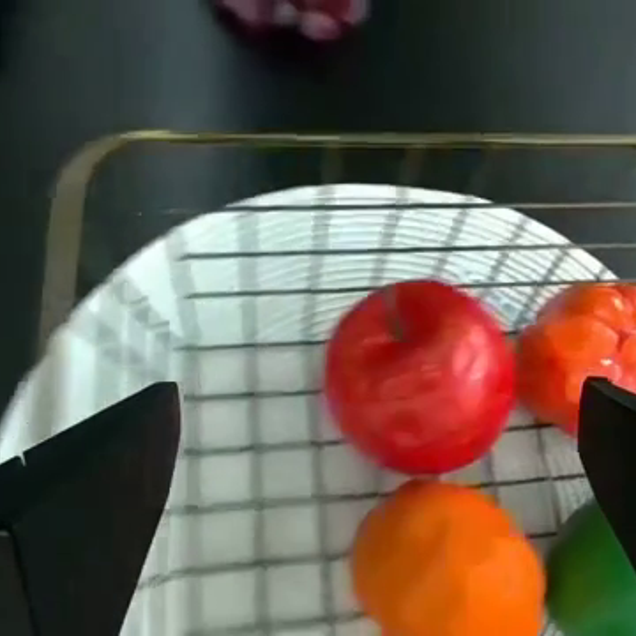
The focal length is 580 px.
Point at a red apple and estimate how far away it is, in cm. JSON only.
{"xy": [419, 364], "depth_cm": 21.0}
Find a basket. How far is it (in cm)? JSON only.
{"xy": [207, 310], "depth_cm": 29.2}
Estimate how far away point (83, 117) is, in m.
0.323
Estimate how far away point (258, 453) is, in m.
0.269
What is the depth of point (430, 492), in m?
0.214
